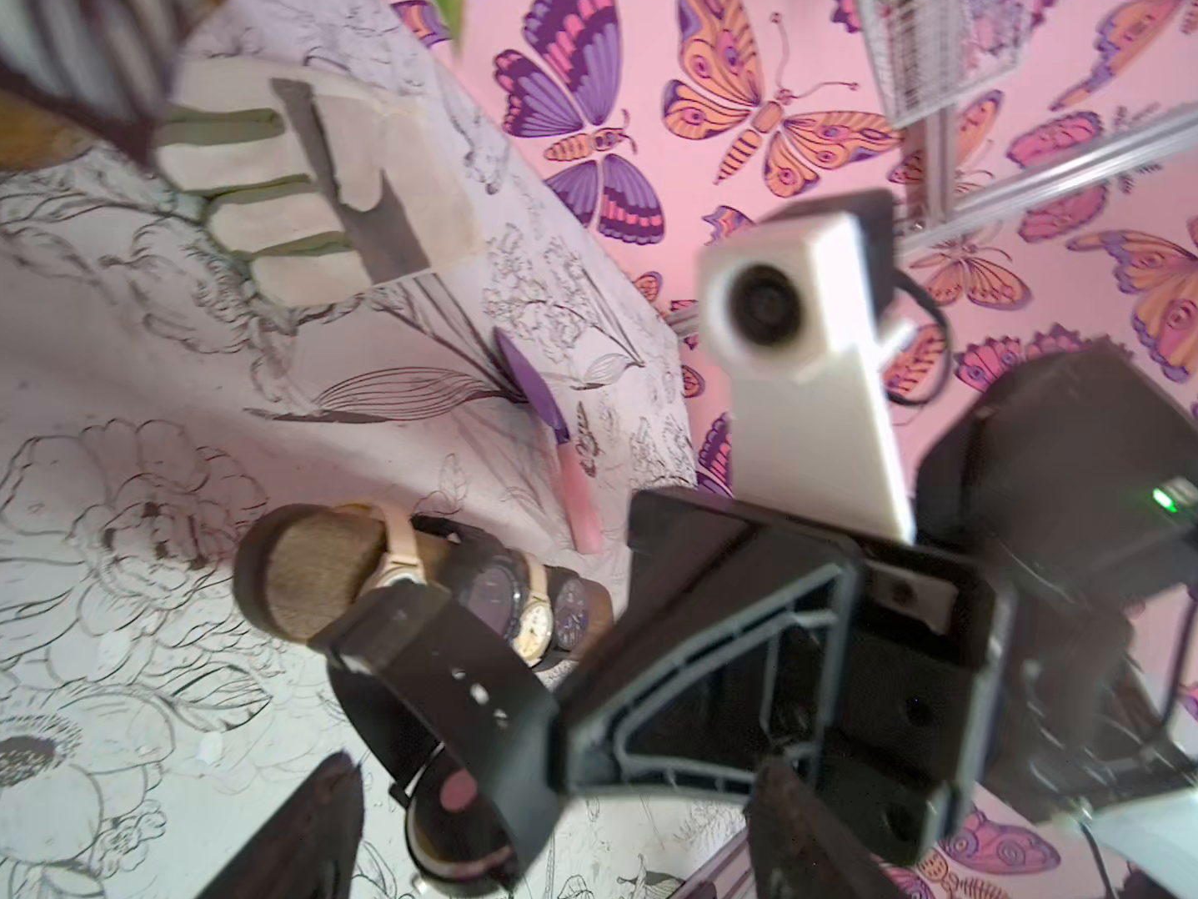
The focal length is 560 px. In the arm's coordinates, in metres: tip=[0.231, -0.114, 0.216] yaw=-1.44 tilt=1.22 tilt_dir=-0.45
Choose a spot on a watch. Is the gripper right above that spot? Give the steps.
Watch: pixel (442, 691)
Going straight down, the gripper lands at: (506, 784)
Offset right in the picture ≈ -0.010 m
Offset up in the picture ≈ 0.014 m
Picture right, in the arm's axes = (cos(yaw), sin(yaw)) = (cos(-1.44), sin(-1.44)) = (0.130, -0.991)
Picture up, in the arm's axes = (-sin(yaw), cos(yaw)) = (0.991, 0.130)
Move = offset right × picture right + offset up × picture up = -0.010 × (0.130, -0.991) + 0.014 × (0.991, 0.130) = (0.013, 0.012) m
New position = tip + move = (0.231, -0.114) + (0.013, 0.012) = (0.244, -0.102) m
Length of the move = √(0.013² + 0.012²) = 0.018 m
Lined up (within 0.02 m)? 0.018 < 0.02, so yes
